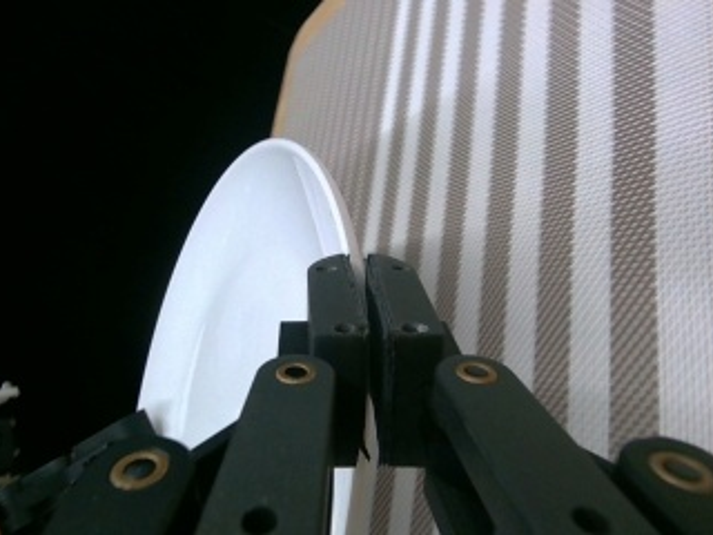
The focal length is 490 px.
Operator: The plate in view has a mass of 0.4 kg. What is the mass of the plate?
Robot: 0.4 kg
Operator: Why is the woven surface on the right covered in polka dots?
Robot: It isn't covered in polka dots; it has stripes.
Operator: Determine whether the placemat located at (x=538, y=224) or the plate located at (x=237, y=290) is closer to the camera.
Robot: The placemat is nearer the lens.
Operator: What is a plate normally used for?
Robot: Serving or holding food
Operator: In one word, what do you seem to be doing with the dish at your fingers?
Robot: Grasping
